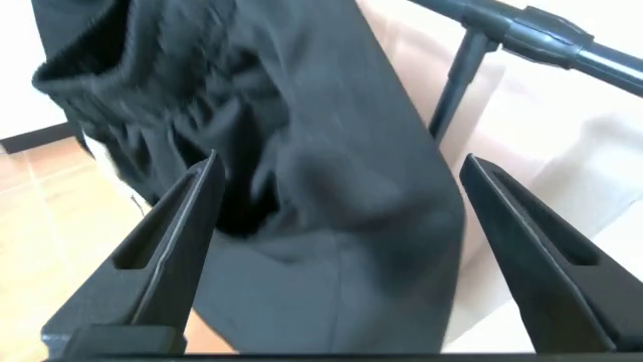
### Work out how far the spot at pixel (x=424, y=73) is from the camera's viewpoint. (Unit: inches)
23.0

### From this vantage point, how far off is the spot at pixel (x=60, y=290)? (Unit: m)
1.186

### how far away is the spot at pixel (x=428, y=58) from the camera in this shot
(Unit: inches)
22.0

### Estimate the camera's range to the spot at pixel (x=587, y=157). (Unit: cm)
46.3

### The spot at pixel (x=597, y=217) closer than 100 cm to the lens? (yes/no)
Yes

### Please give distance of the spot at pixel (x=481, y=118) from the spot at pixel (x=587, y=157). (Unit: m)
0.159

